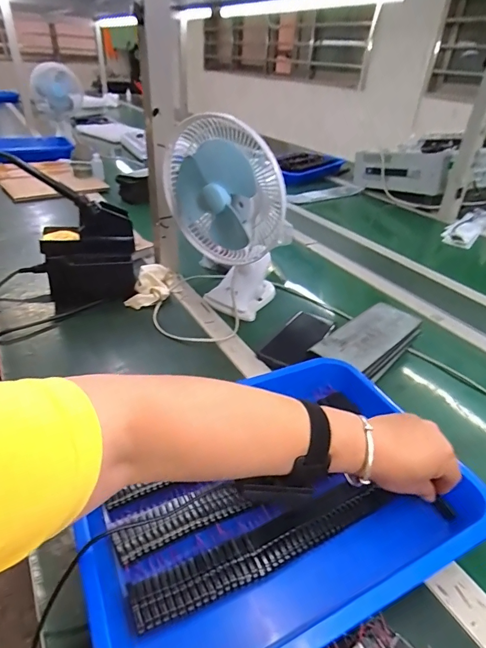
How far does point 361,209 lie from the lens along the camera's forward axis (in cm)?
161.8

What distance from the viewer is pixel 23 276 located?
30.13 inches

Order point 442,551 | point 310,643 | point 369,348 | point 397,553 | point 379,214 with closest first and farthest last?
point 310,643 < point 442,551 < point 397,553 < point 369,348 < point 379,214

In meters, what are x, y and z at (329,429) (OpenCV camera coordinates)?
(0.073, 0.089, 0.337)

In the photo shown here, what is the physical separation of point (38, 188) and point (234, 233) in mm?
1001

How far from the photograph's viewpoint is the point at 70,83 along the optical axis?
2.060 metres

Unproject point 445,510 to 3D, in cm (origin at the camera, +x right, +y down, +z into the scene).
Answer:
(20.2, 18.6, 39.9)

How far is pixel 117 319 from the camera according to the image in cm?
70.1

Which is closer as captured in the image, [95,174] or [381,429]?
[381,429]

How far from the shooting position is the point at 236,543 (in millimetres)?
359

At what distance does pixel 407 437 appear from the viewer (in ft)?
1.178

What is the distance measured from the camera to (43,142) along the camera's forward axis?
5.917ft

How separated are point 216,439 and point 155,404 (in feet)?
0.173

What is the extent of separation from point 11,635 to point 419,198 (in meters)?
1.668

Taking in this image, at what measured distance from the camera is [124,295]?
734 millimetres

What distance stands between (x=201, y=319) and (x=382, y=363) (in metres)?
0.311

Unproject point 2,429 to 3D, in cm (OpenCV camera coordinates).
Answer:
(-11.7, 5.2, 19.5)

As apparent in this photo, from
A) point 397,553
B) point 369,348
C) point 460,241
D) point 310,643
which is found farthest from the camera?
point 460,241

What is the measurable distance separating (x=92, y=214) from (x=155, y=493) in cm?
48.8

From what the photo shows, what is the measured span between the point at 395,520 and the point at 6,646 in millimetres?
1045

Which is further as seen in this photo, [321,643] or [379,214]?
[379,214]

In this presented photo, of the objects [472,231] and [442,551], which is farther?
[472,231]

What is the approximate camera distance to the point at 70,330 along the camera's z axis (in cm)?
66.9
